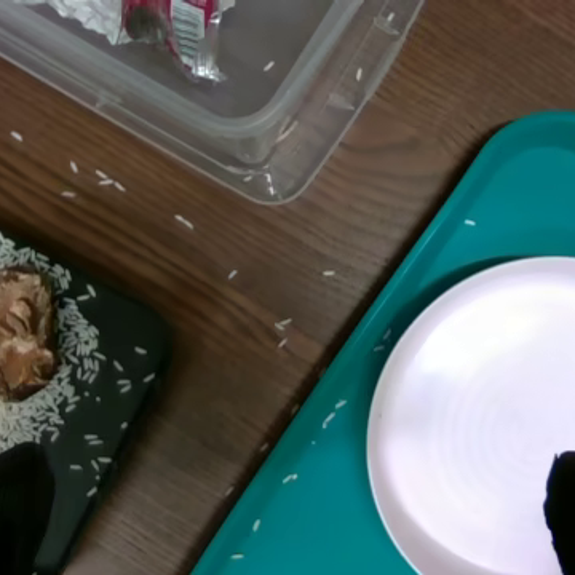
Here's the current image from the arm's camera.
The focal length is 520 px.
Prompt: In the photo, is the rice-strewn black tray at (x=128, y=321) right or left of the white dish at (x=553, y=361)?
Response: left

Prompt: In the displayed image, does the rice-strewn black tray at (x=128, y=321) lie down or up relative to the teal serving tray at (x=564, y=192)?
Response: down

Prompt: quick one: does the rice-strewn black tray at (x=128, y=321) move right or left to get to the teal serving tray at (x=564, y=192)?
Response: right

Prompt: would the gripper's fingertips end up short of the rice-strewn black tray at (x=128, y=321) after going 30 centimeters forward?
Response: no

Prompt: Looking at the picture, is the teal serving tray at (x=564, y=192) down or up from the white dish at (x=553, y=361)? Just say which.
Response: up

